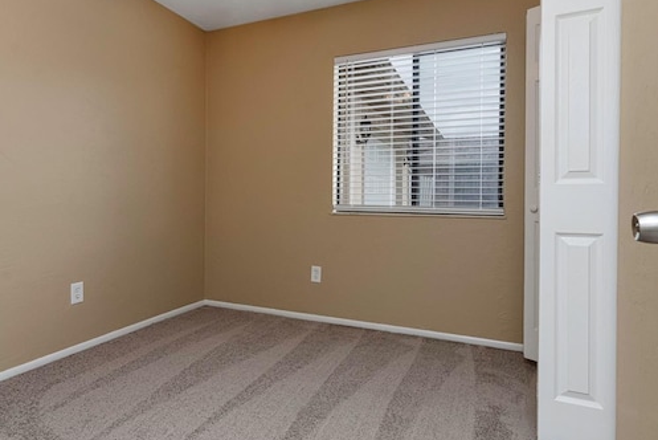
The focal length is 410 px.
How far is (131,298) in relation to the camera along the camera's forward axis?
115 inches

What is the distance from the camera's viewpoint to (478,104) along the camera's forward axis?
2882 millimetres

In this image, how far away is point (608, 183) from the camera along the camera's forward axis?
1525mm

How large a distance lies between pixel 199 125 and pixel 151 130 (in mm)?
573

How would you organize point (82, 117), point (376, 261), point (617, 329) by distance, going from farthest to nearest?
point (376, 261) → point (82, 117) → point (617, 329)

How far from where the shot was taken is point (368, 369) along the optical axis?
2439 millimetres

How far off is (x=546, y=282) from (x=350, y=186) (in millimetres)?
1829

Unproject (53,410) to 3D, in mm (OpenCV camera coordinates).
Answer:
(-1267, 870, 1809)

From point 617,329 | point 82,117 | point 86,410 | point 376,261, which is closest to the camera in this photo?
point 617,329

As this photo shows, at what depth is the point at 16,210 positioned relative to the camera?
212cm

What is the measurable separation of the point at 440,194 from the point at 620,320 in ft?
5.38

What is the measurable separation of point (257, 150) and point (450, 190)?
63.4 inches

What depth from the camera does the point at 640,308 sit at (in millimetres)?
1286

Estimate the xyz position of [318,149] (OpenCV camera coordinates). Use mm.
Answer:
(-94, -578, 3269)

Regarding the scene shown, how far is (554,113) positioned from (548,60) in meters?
0.21

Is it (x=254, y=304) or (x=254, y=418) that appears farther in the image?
(x=254, y=304)

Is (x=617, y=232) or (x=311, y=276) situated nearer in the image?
(x=617, y=232)

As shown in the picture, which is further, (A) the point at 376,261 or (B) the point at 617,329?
(A) the point at 376,261

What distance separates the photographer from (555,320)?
1631mm

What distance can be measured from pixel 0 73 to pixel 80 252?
1.12m

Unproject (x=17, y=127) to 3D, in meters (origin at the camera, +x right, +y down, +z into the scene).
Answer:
(-1.73, -0.51, 2.10)

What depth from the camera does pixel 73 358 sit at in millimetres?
2408

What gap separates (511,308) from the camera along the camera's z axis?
2830 millimetres
